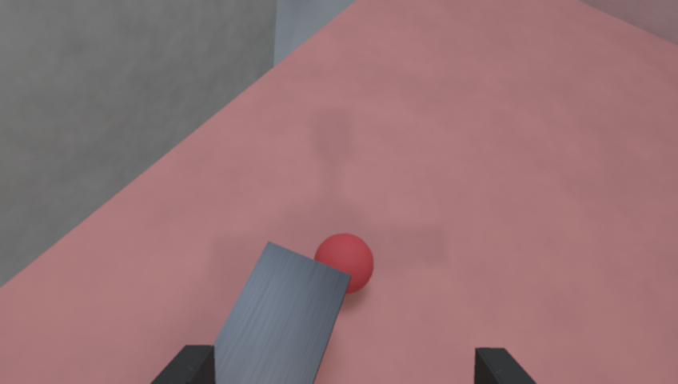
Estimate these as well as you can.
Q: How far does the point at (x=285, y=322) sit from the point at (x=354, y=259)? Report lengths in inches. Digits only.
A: 3.1
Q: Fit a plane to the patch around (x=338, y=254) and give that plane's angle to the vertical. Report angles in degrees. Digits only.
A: 69
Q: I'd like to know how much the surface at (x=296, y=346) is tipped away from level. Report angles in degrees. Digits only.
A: 0
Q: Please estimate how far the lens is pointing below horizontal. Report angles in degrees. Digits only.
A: 54
